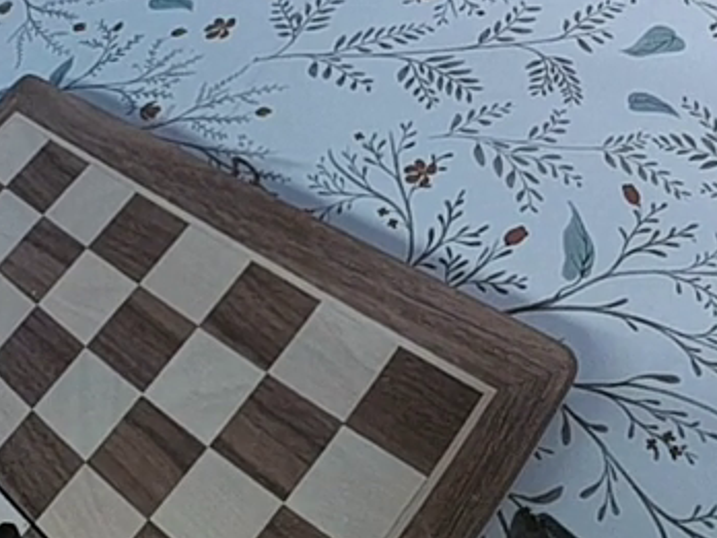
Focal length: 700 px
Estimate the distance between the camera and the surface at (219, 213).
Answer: About 0.254 m from the camera.
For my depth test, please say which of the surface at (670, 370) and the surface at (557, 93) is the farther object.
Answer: The surface at (557, 93) is further away.
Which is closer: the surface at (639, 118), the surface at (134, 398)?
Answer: The surface at (134, 398).
